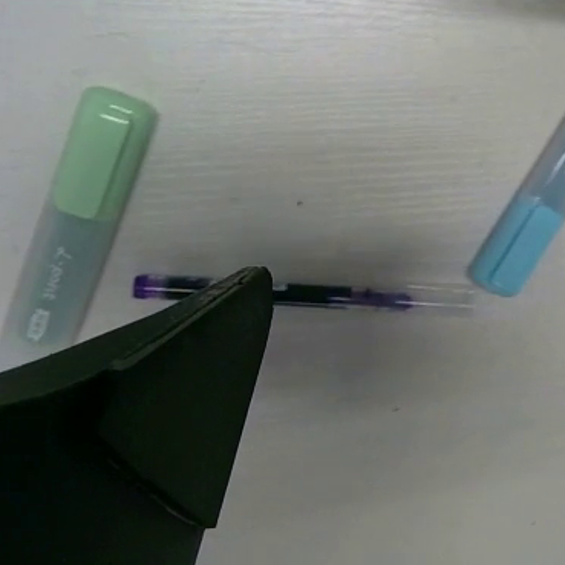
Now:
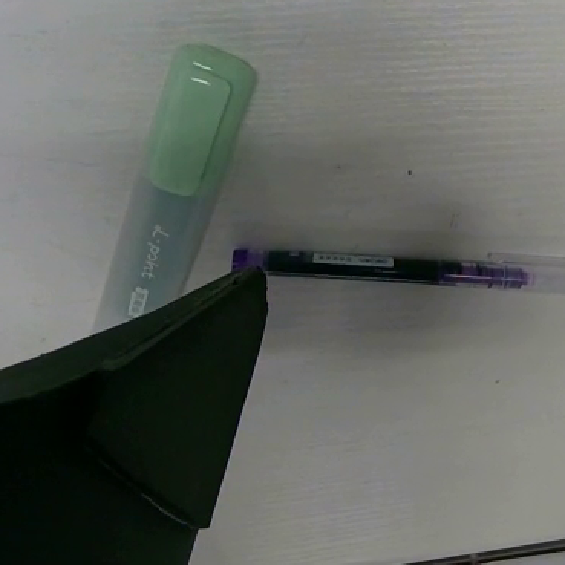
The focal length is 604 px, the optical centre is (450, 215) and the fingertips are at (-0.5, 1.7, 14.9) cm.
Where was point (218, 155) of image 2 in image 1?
[120, 185]
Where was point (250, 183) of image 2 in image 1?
[152, 213]
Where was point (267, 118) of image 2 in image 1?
[167, 154]
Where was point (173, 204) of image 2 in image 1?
[77, 228]
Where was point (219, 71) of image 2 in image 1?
[123, 109]
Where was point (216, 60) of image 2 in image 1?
[120, 101]
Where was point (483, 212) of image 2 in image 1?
[368, 239]
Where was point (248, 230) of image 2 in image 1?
[149, 257]
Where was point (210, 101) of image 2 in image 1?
[114, 136]
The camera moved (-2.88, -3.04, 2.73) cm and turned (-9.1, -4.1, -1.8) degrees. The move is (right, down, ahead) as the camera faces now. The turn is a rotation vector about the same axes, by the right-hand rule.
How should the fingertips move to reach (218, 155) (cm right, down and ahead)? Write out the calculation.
Match in image 1: (120, 185)
Lens distortion: small
Corrected for the turn = (120, 185) rotated by (9.1, 4.1, 1.8) degrees = (170, 80)
Disparity in y = 80 - 155 = -75 px
Pixels from centre = 80 - 215 = -135 px
Depth = (focal length * move down - pixels from centre * move ahead) / disparity = (604 * (-3.04) - (-135) * 2.73) / (-75) = (-1836.16 - (-368.55)) / (-75) = -1467.61 / (-75) = 19.6 cm
Right of the camera = (x - centre x) * depth / focal length = (218 - 450) * 19.6 / 604 = -7.5 cm
Down from the camera = (y - centre y) * depth / focal length = (155 - 215) * 19.6 / 604 = -1.9 cm
From the fingertips = (right, down, depth) - fingertips = (-7.5, -1.9, 19.6) - (-0.5, 1.7, 14.9) = (-7.0, -3.6, 4.7) cm
Between the fingers? no
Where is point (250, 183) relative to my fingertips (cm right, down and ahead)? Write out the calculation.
Match in image 1: (152, 213)
Lens distortion: small
Corrected for the turn = (152, 213) rotated by (9.1, 4.1, 1.8) degrees = (202, 109)
Disparity in y = 109 - 183 = -74 px
Pixels from centre = 109 - 215 = -106 px
Depth = (focal length * move down - pixels from centre * move ahead) / disparity = (604 * (-3.04) - (-106) * 2.73) / (-74) = (-1836.16 - (-289.38)) / (-74) = -1546.78 / (-74) = 20.9 cm
Right of the camera = (x - centre x) * depth / focal length = (250 - 450) * 20.9 / 604 = -6.9 cm
Down from the camera = (y - centre y) * depth / focal length = (183 - 215) * 20.9 / 604 = -1.1 cm
From the fingertips = (right, down, depth) - fingertips = (-6.9, -1.1, 20.9) - (-0.5, 1.7, 14.9) = (-6.4, -2.8, 6.0) cm
Between the fingers? no
